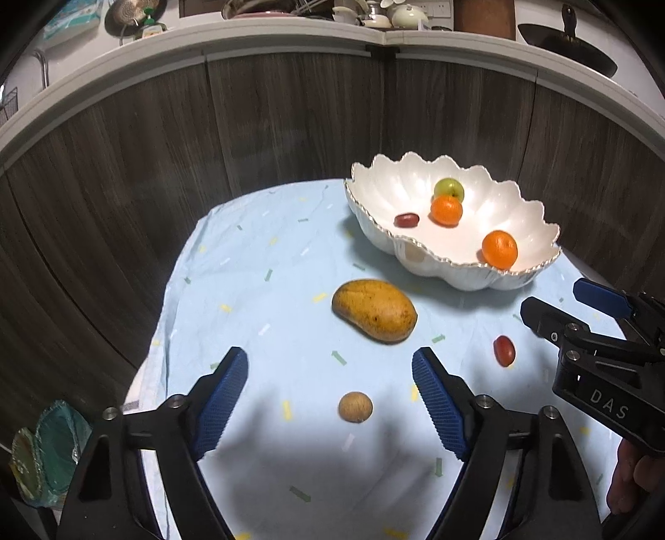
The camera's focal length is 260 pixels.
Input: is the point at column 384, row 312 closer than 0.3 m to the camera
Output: Yes.
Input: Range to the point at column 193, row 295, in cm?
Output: 24.2 cm.
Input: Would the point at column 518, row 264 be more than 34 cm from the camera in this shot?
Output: No.
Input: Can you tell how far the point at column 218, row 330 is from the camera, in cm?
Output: 21.6 cm.
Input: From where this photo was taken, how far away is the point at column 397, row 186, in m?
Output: 0.360 m.
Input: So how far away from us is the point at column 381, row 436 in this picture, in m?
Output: 0.151 m.
